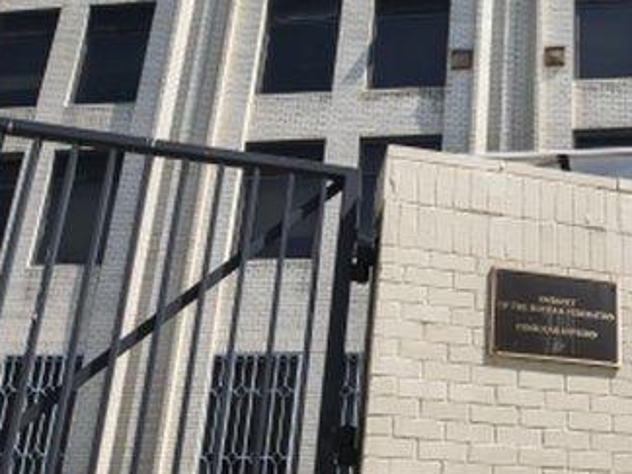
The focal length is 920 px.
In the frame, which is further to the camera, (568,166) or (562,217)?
(568,166)

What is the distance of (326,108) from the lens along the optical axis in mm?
17533

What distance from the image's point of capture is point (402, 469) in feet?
13.0

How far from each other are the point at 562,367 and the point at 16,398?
7.48 feet

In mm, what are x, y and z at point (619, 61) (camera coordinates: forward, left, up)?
(16587, -5690, 3327)

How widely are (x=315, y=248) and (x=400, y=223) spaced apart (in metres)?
0.47

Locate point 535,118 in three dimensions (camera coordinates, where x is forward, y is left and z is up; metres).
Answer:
(16.07, -3.93, 2.14)

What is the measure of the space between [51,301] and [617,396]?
13676 mm

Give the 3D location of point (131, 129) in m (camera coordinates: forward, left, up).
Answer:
(18.14, 3.20, 1.96)

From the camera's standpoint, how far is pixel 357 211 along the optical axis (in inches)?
171

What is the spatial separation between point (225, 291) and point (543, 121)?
620 cm

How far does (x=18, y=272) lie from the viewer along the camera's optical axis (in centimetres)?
1668

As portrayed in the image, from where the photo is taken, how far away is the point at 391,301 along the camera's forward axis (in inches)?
165

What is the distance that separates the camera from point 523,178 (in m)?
4.54

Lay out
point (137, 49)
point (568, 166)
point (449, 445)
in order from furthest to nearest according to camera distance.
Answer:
1. point (137, 49)
2. point (568, 166)
3. point (449, 445)

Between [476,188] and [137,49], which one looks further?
[137,49]

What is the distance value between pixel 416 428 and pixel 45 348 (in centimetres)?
1330

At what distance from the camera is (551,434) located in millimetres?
4093

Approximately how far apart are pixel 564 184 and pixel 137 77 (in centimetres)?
1528

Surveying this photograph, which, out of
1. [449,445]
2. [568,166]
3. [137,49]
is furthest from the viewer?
[137,49]

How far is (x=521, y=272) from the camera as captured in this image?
171 inches

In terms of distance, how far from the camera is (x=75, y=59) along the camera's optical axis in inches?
760
